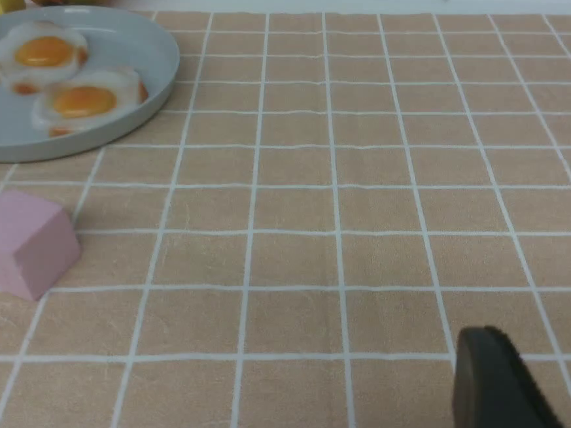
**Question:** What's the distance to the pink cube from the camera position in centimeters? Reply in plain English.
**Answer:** I'd estimate 27.0 centimetres.

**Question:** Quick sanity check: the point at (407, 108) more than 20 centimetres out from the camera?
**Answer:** yes

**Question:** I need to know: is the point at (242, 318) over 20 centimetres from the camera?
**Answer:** yes

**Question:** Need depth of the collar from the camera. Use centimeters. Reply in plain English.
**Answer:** I don't see the collar anywhere in the frame.

